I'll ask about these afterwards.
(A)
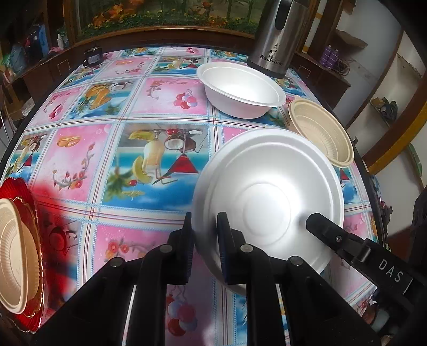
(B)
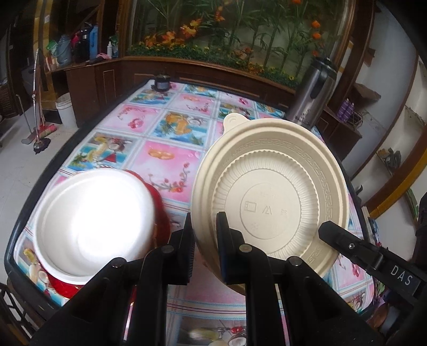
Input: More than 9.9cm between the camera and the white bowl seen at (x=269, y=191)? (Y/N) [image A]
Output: Y
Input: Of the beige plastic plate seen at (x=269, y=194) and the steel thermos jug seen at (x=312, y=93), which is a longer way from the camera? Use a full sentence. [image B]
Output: Of the beige plastic plate seen at (x=269, y=194) and the steel thermos jug seen at (x=312, y=93), the one with the larger depth is the steel thermos jug.
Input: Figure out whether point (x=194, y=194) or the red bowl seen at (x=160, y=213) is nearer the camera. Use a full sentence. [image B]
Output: Looking at the red bowl seen at (x=160, y=213) and point (x=194, y=194), the camera sits closer to point (x=194, y=194).
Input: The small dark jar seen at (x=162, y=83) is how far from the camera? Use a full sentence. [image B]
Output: From where the picture was taken, the small dark jar seen at (x=162, y=83) is about 50.7cm away.
